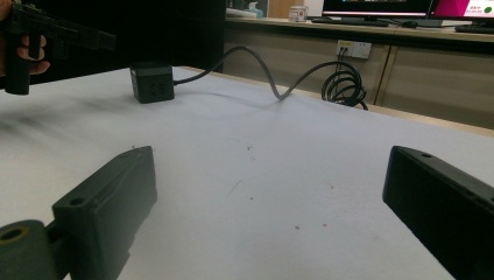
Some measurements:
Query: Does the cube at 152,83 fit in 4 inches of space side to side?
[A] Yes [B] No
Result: A
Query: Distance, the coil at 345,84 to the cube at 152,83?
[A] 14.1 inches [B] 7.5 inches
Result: A
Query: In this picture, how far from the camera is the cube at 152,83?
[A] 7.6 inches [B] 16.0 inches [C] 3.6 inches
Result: B
